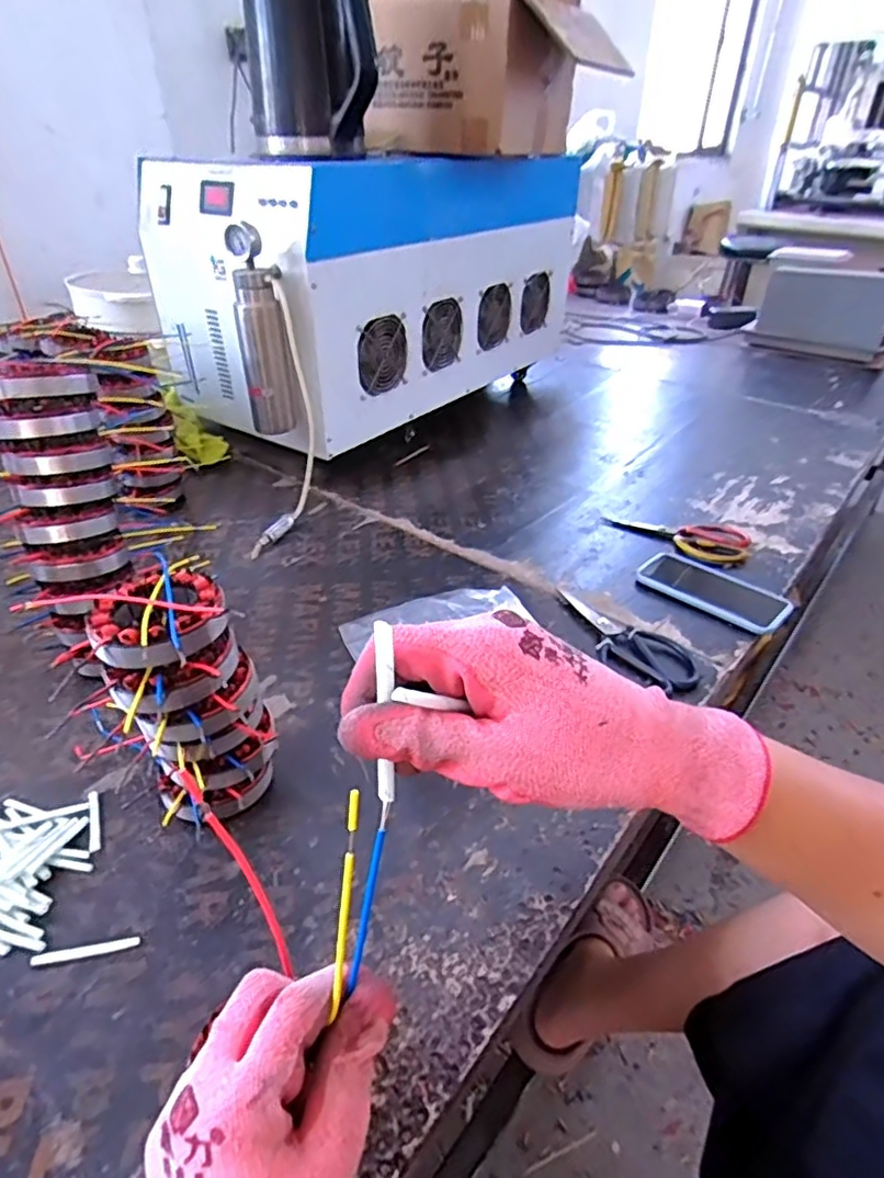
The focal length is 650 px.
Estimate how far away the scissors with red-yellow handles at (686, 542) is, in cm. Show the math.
Opposite edges: (607, 525), (748, 535)
Physical span ≈ 19.9 cm
Span in pixels = √((748 - 607)² + (535 - 525)²) = 141 px
Depth = focal length · physical span / span in pixels = 650 · 19.9 / 141 = 91.7 cm
